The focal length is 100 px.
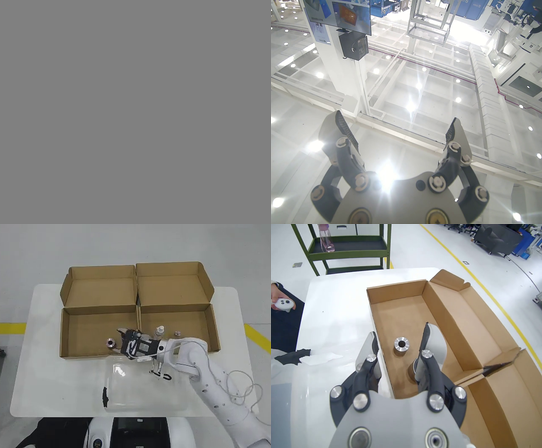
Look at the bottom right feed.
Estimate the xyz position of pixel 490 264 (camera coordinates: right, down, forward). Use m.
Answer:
(1.866, -1.417, 2.003)

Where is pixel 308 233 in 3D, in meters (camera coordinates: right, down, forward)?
(-1.902, -1.944, 1.789)

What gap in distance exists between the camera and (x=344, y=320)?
1.069ft

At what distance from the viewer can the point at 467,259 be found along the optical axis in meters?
1.96

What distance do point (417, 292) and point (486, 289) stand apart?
1787 mm

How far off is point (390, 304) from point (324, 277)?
0.31m

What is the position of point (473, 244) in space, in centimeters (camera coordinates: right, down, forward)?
(186.6, -229.4, 248.5)

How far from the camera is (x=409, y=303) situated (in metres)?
0.38

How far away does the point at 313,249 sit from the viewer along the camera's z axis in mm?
758

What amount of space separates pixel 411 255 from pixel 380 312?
1890 millimetres

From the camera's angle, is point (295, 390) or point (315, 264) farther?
point (315, 264)

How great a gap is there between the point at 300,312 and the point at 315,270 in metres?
0.53

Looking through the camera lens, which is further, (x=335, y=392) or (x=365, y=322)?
(x=365, y=322)

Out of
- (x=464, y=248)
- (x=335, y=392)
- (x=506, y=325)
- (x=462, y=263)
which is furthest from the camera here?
(x=464, y=248)

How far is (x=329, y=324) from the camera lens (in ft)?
1.03

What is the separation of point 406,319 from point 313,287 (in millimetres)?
386

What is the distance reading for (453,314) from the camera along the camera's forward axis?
296 mm

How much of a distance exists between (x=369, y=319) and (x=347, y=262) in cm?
157.1

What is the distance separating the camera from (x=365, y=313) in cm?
34.7

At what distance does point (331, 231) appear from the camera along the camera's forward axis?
1174 mm

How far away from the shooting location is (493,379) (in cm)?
22.2

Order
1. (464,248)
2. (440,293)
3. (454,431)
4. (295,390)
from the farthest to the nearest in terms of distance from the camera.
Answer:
1. (464,248)
2. (440,293)
3. (295,390)
4. (454,431)

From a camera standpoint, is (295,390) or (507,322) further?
(507,322)
